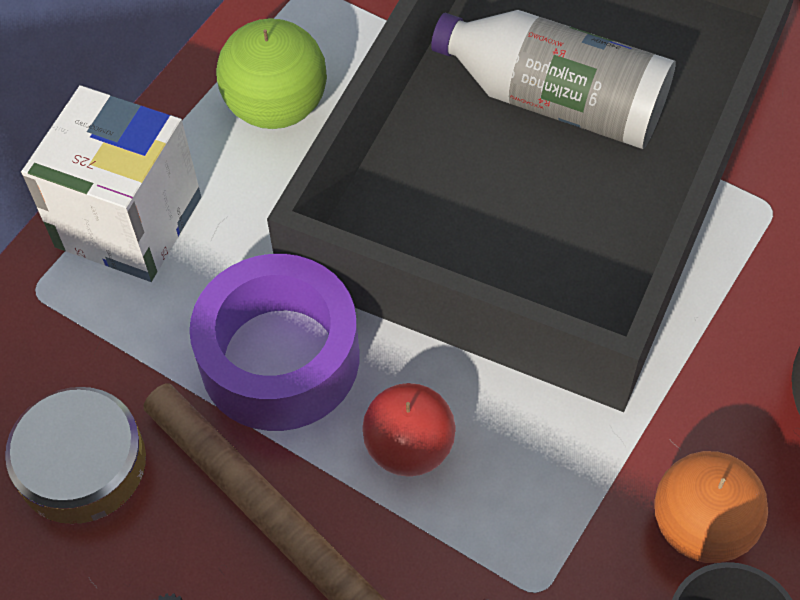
The z-distance from the camera to pixel [292, 278] is 0.918 m.
As the crow flies, the can at [76, 455] to the bottle at [561, 72] is 0.429 m.
The distance from the camera to pixel [157, 295] is 0.967 m.
The camera sees the can at [76, 455] at a depth of 0.869 m.
Between pixel [133, 90] and the box at [114, 182], the one more in the foreground is the box at [114, 182].
The camera sees the bottle at [561, 72] at a depth of 0.981 m.
Taking depth into account, pixel [363, 199] and pixel [730, 540] are 0.363 m apart.
